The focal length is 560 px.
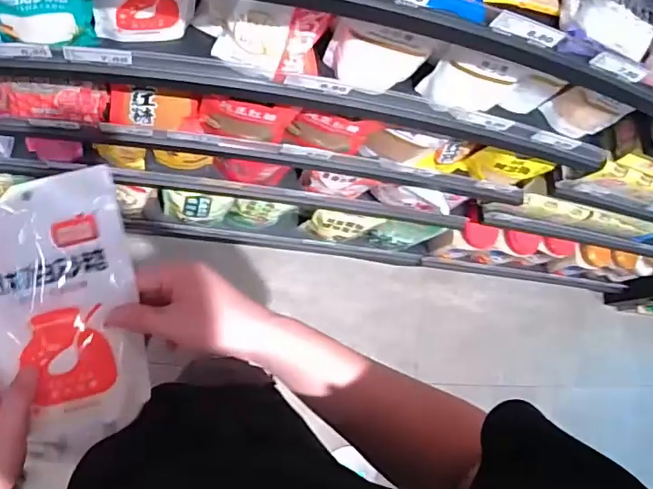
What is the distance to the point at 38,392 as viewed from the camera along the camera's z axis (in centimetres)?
39.2

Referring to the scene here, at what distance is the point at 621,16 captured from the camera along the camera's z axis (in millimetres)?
555

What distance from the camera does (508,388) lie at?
155.0 centimetres

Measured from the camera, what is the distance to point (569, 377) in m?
1.565

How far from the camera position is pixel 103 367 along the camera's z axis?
16.99 inches

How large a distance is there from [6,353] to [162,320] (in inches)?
5.21

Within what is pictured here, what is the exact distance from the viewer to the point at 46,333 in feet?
1.337

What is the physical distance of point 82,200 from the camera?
0.422m

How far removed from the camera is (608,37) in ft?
1.877

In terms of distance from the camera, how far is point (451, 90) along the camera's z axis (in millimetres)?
767

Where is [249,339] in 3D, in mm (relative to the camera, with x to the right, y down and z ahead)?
(-60, 75, 434)

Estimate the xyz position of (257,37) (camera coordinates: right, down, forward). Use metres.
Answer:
(-0.076, -0.262, 0.670)

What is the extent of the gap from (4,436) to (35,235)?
0.166 metres

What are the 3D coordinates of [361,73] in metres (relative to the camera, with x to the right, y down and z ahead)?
(0.056, -0.233, 0.750)
